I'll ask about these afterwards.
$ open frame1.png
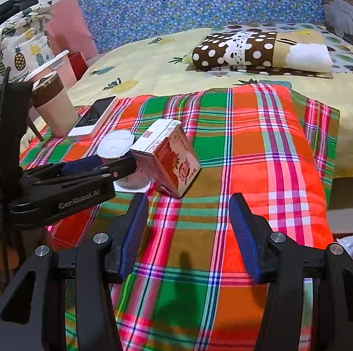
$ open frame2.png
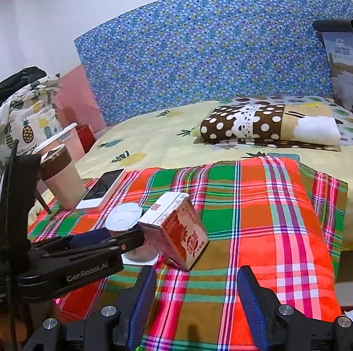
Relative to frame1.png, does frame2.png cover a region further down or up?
up

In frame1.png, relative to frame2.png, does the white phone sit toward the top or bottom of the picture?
top

